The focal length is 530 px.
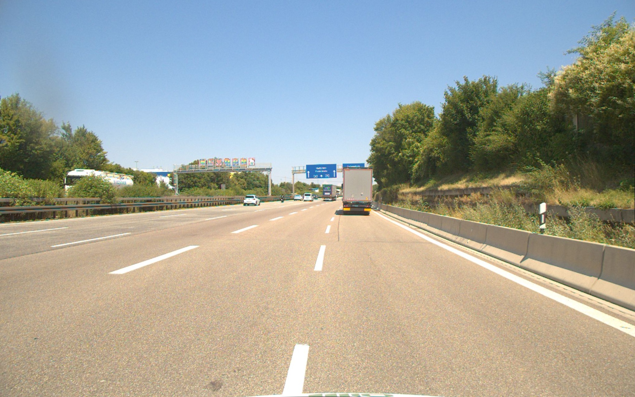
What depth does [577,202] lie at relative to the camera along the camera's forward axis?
1319cm

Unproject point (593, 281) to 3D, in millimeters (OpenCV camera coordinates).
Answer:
(4658, 1413, 9187)

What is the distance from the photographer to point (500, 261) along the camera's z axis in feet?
45.2

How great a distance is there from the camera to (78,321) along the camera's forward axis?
664 centimetres

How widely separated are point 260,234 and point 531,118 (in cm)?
1180

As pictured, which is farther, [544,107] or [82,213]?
[82,213]

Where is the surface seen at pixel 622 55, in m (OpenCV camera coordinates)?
(7.85, -3.49, 13.99)

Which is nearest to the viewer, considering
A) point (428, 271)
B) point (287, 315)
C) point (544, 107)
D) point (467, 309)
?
point (287, 315)

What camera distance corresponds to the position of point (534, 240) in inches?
485

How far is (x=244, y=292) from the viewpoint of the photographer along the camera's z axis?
8.71m

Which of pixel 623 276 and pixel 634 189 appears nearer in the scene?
pixel 623 276

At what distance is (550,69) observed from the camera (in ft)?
64.6

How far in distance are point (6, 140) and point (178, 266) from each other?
62.0m

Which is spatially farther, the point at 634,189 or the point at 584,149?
the point at 584,149

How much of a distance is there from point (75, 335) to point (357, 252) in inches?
405

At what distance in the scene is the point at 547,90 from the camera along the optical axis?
18.8 m

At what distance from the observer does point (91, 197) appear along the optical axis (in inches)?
1433

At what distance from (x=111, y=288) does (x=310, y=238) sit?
39.1ft

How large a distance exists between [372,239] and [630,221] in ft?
35.1

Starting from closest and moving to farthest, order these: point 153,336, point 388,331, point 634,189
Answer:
1. point 153,336
2. point 388,331
3. point 634,189

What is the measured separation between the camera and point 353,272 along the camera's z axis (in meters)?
11.2

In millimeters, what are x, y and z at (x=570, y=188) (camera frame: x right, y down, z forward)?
(6959, -180, 15001)

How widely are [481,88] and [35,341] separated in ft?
93.4
